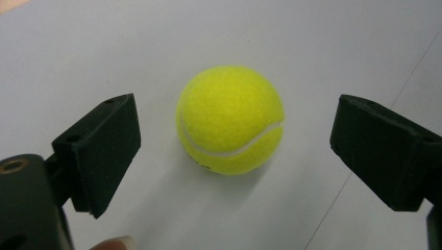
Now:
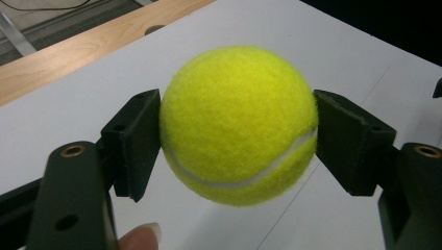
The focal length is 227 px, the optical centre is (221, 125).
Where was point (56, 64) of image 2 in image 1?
out of view
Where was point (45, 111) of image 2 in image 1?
out of view
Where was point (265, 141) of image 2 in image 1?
moved
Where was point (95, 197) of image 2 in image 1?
on the gripper
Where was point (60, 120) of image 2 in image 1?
out of view
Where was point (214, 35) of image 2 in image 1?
out of view
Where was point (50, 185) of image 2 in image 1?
on the gripper
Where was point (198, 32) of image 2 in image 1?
out of view
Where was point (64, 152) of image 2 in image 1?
on the gripper
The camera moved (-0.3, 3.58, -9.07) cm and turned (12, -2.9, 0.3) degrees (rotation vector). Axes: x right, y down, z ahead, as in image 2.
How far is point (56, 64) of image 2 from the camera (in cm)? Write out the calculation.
Match in image 1: out of view, so can't triangulate
Depth by eye ~ 32.9 cm
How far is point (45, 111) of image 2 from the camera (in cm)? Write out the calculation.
Match in image 1: out of view, so can't triangulate
Depth by eye ~ 25.3 cm
